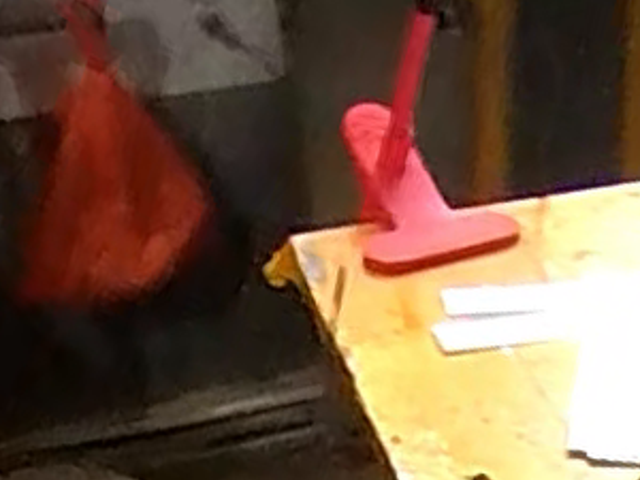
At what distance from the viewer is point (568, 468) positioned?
0.42 m

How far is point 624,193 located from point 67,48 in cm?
99.8

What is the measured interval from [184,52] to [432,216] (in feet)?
3.33

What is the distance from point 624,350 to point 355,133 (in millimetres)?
195

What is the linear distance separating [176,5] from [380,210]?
3.226 feet

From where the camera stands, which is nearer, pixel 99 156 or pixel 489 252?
pixel 489 252

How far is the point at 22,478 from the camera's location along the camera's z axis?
1.54m

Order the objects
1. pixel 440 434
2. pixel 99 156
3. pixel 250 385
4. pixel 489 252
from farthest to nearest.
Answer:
pixel 250 385, pixel 99 156, pixel 489 252, pixel 440 434

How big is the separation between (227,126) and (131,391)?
1.260 ft

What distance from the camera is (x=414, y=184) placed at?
1.997 feet

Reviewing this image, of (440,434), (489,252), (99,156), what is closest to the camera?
(440,434)

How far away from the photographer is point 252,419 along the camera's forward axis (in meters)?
1.65

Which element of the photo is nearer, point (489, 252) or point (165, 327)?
point (489, 252)

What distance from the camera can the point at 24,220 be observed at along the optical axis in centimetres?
155.0

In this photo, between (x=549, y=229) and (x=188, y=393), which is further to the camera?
(x=188, y=393)

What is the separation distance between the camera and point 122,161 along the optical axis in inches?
58.71

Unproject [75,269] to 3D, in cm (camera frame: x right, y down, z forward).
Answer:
(-29.9, 3.6, 156.1)

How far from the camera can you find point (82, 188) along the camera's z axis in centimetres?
151.2

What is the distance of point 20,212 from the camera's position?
154.7 centimetres

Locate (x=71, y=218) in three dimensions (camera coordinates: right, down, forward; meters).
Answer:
(-0.299, -0.026, 1.528)

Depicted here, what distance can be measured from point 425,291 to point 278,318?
42.58 inches

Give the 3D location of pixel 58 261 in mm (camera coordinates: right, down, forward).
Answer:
(-319, 26, 1553)

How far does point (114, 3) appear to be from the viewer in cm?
151.9
